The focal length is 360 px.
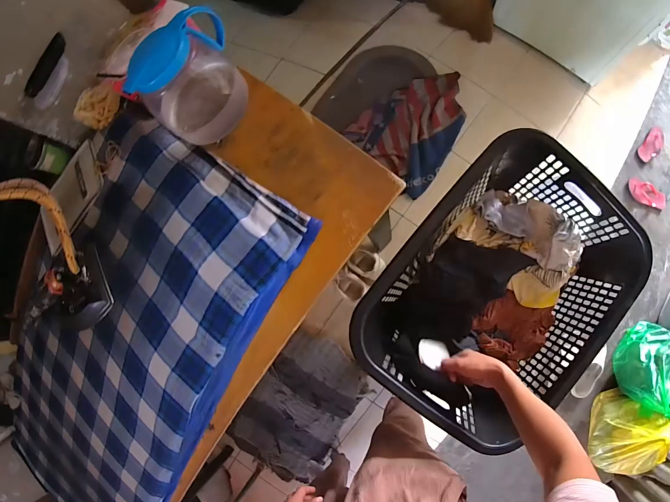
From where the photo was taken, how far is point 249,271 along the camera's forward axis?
1.615 feet

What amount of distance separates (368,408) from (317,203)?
90.8 centimetres

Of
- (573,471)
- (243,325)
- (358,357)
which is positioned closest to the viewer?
(573,471)

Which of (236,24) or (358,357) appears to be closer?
(358,357)

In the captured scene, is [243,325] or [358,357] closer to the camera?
[243,325]

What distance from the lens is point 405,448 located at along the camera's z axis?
607 mm

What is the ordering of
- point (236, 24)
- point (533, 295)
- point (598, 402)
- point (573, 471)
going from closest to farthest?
point (573, 471)
point (533, 295)
point (598, 402)
point (236, 24)

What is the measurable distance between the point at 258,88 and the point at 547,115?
3.699 ft

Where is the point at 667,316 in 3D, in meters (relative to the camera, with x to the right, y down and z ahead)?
(1.237, 0.246, 0.906)

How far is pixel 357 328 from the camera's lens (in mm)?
590

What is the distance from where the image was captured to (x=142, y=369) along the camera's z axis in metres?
0.521

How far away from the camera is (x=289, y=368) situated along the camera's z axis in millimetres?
1181

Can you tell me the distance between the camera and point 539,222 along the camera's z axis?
0.704 meters

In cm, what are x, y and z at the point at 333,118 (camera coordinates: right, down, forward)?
(-2.2, -49.2, 128.4)

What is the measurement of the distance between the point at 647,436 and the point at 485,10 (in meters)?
1.692

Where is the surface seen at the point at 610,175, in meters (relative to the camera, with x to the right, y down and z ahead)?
(1.036, -0.312, 1.062)

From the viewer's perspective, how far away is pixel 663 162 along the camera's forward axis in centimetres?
100.7

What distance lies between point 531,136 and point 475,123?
69.4 centimetres

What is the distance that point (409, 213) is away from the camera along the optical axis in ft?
3.881

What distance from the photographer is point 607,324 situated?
516mm

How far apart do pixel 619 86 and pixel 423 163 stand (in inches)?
41.57

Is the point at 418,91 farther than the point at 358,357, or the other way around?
the point at 418,91

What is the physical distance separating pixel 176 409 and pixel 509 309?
0.694 meters
